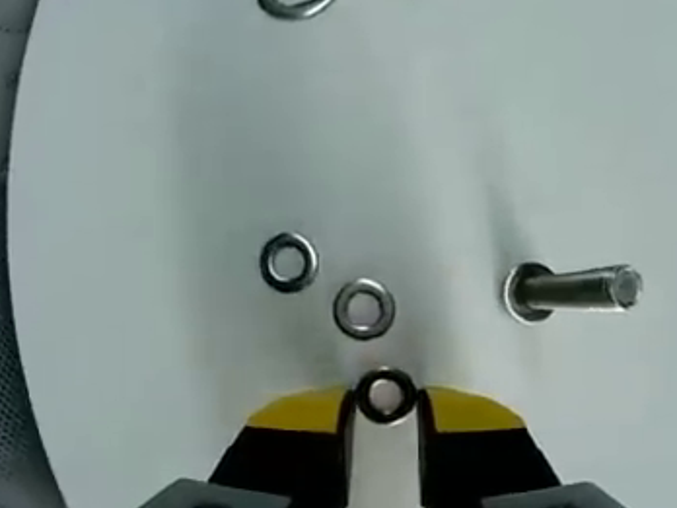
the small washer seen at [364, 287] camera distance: 13 cm
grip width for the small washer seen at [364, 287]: 2 cm
